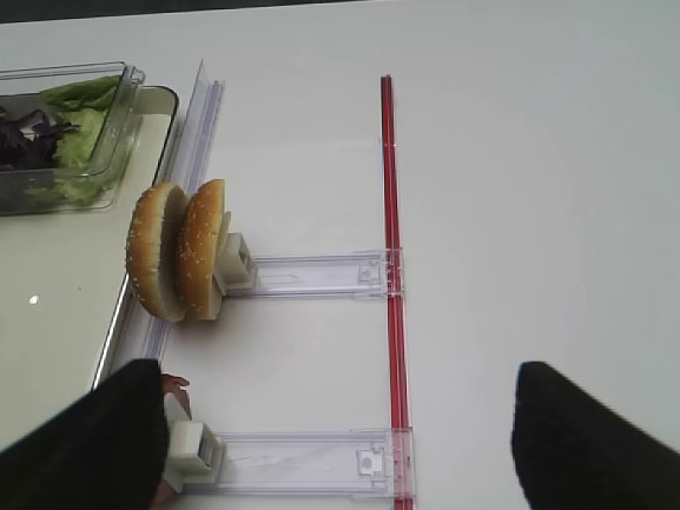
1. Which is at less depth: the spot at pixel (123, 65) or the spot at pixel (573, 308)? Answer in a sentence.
In the depth comparison of the spot at pixel (123, 65) and the spot at pixel (573, 308), the closer one is the spot at pixel (573, 308).
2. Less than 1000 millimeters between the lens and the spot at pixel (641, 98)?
yes
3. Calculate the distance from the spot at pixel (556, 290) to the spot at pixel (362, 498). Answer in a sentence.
Going straight from the spot at pixel (556, 290) to the spot at pixel (362, 498) covers 190 millimeters.
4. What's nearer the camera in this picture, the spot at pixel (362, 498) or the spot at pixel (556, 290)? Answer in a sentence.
Of the spot at pixel (362, 498) and the spot at pixel (556, 290), nearest the camera position is the spot at pixel (362, 498).
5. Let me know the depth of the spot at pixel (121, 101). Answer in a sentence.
The camera sees the spot at pixel (121, 101) at a depth of 494 millimeters.
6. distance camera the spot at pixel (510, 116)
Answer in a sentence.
The camera is separated from the spot at pixel (510, 116) by 505 millimeters.
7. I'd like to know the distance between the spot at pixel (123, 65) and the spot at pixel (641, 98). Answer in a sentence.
The segment joining the spot at pixel (123, 65) and the spot at pixel (641, 98) has a length of 454 millimeters.
